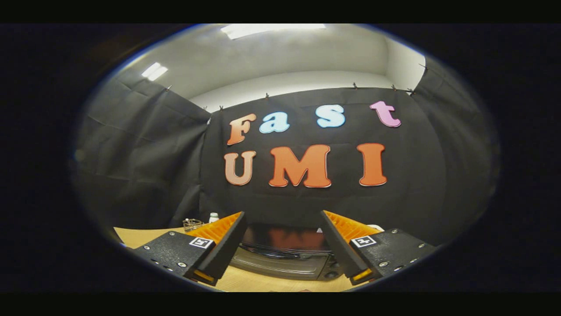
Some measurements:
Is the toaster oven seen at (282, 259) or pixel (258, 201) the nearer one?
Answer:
The toaster oven seen at (282, 259)
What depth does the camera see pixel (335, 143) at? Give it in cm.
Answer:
~78.1 cm
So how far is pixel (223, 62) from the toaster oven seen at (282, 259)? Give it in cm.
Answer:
~248.0 cm
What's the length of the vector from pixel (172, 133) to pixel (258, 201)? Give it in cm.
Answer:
~93.4 cm
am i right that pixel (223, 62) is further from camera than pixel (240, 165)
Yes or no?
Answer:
Yes
